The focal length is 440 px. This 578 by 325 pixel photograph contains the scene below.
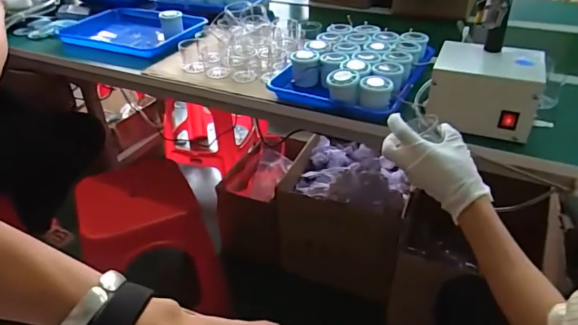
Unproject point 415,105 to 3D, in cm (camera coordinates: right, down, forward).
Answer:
(22.0, -9.9, 75.5)

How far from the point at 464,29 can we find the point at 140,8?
2.952 ft

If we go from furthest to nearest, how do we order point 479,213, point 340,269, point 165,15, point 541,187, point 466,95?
point 340,269
point 165,15
point 541,187
point 466,95
point 479,213

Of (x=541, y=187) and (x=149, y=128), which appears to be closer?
(x=541, y=187)

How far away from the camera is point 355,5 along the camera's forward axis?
131.2 centimetres

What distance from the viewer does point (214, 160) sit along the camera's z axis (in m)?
1.786

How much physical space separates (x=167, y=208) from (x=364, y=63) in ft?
1.930

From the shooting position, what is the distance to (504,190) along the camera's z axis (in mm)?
1074

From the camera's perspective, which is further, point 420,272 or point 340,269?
point 340,269

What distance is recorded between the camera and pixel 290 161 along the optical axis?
1.428 m

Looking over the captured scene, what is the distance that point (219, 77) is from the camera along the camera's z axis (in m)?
0.933

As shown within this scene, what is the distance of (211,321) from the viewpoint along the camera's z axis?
0.354 m

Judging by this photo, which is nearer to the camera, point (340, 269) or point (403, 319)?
point (403, 319)

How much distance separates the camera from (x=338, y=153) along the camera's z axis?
4.948 ft

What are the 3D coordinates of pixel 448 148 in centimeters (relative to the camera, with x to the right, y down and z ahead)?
(19.6, -1.7, 53.5)

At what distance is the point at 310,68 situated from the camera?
0.831 m

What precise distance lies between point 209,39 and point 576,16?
109.5 centimetres

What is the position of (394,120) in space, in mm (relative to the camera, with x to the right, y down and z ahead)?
(135, -54, 560)

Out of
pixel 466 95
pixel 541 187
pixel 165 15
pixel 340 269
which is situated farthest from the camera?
pixel 340 269

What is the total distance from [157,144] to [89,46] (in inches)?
29.79

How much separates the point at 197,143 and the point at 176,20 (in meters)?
1.126

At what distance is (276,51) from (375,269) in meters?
0.665

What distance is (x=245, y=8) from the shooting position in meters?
1.005
